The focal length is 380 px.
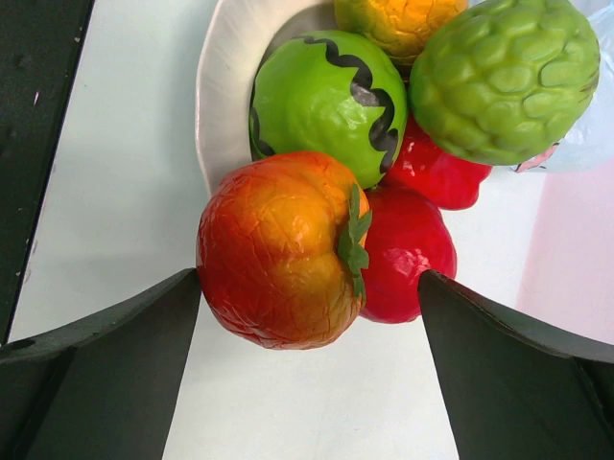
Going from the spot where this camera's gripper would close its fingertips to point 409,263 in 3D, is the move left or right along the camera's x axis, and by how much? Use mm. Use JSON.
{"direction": "right", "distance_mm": 50}

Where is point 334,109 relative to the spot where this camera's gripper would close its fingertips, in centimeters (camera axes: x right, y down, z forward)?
(1.2, -6.6, 0.9)

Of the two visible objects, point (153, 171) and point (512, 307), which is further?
point (512, 307)

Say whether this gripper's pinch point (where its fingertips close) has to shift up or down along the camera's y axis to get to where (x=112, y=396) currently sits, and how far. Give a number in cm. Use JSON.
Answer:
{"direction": "down", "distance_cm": 2.2}

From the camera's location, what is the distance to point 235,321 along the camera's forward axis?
0.133 meters

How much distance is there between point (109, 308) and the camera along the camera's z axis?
102 millimetres

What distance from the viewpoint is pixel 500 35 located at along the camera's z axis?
14.2cm

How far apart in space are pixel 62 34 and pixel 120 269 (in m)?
0.106

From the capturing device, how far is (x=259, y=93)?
0.573 ft

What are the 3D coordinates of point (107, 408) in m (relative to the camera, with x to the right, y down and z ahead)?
(-0.045, 0.041, 0.084)

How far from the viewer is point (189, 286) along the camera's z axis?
0.138 m

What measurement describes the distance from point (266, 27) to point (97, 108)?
87 millimetres

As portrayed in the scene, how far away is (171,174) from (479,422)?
172 mm

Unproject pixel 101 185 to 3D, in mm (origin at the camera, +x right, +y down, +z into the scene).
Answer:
(-96, -19, 176)

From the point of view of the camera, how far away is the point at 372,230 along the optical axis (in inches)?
7.40

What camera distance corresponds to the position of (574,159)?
360 mm

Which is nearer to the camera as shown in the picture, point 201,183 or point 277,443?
point 201,183

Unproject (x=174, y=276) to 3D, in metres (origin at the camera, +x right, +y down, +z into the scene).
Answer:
(-0.047, 0.018, 0.135)

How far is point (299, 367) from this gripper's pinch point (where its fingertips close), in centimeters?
16.6

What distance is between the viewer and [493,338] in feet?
0.290

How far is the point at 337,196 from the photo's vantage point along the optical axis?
0.445ft

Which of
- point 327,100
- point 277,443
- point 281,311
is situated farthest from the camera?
point 277,443

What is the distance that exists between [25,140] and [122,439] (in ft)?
0.424

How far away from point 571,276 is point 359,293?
65.9 cm

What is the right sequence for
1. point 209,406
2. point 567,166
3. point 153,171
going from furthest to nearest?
1. point 567,166
2. point 209,406
3. point 153,171

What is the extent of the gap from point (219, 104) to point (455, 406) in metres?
0.149

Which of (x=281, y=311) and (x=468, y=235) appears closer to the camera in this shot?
(x=281, y=311)
